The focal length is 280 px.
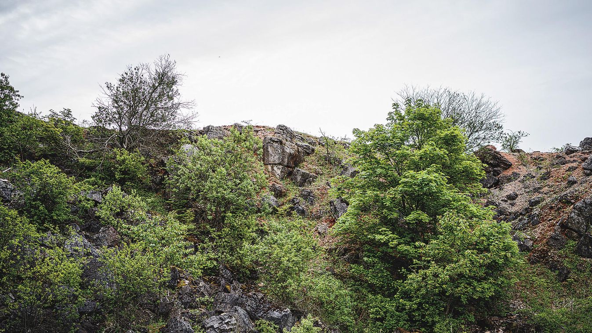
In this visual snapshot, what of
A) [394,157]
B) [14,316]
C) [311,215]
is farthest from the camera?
[311,215]

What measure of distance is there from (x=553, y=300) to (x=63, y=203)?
2068 centimetres

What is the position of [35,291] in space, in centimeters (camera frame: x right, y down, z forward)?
(-660, 317, 701)

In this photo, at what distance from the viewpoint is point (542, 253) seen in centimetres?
1421

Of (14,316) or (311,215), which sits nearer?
(14,316)

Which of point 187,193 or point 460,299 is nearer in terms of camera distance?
point 460,299

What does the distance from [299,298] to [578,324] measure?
991cm

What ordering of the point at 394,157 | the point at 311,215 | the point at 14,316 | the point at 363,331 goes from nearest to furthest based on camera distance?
the point at 14,316
the point at 363,331
the point at 394,157
the point at 311,215

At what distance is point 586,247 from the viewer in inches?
516

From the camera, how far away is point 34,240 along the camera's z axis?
836 centimetres

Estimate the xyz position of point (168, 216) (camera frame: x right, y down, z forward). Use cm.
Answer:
(-608, 239, 1325)

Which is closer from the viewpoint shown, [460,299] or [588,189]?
[460,299]

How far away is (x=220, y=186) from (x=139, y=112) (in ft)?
30.6

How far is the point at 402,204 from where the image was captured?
13062 millimetres

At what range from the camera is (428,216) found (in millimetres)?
12172

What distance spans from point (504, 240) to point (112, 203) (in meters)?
15.5

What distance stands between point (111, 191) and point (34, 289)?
276 inches

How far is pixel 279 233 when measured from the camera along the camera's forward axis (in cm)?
1157

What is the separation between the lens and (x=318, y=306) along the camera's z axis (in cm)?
1087

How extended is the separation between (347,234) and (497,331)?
23.7 feet

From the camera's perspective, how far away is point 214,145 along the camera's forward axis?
15398 millimetres

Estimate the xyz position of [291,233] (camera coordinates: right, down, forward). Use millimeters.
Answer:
(-202, 2813, 11547)

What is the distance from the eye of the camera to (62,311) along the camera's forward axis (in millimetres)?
7504
